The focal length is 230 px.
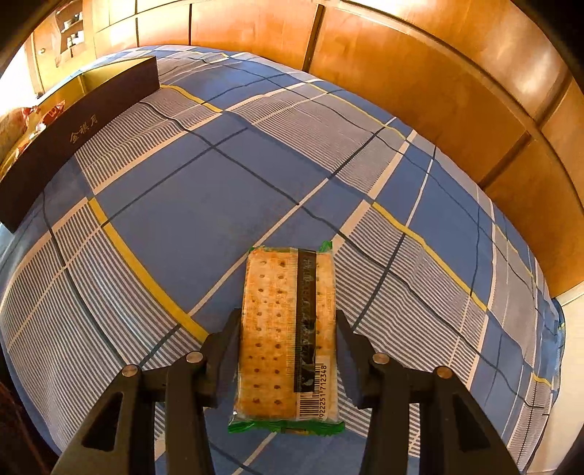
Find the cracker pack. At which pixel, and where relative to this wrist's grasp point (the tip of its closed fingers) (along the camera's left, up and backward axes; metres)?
[286,336], offset (0.001, -0.002, 0.029)

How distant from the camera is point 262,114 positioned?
0.202 metres

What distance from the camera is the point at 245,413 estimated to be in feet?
0.274

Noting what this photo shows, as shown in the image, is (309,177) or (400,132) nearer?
(309,177)

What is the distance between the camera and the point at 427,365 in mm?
122

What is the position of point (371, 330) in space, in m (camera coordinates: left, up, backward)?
(-0.053, -0.047, -0.127)

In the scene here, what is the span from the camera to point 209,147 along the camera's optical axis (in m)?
0.169

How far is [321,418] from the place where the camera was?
8.4 cm

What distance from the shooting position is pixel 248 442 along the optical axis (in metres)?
0.086

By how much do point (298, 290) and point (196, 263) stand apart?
6.3cm

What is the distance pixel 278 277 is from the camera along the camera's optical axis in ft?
0.368

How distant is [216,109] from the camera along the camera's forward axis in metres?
0.197

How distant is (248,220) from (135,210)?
0.277 feet

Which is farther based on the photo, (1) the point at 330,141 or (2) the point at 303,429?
(1) the point at 330,141

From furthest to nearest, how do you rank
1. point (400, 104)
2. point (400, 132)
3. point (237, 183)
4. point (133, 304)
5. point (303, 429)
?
point (400, 104) → point (400, 132) → point (237, 183) → point (133, 304) → point (303, 429)

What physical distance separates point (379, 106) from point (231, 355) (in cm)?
40.1

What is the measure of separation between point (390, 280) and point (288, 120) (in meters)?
0.182

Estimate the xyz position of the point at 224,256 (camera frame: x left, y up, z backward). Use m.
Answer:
(0.038, -0.001, -0.132)
